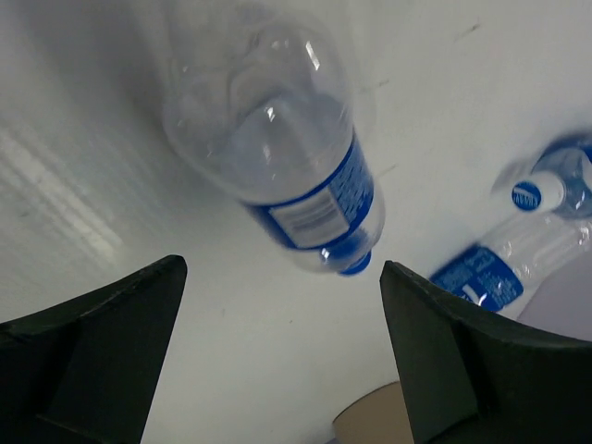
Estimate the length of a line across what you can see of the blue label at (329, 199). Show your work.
Real size ≈ 4.9 cm
Edge pixels: (271, 235), (370, 174)
Size in the image = √((370 - 271)² + (235 - 174)²) = 116 px
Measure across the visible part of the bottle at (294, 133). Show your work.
Real size ≈ 8.6 cm
Edge pixels: (189, 164), (351, 117)
Size in the image = √((351 - 189)² + (164 - 117)²) = 169 px
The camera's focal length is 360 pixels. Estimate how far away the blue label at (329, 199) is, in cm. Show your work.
Distance = focal length × real size / size in the image = 360 × 4.9 / 116 = 15.2 cm
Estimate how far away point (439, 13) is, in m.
0.171
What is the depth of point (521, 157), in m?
0.298
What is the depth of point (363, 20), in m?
0.157
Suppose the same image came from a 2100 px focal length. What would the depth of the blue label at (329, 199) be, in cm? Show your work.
Distance = focal length × real size / size in the image = 2100 × 4.9 / 116 = 88.7 cm
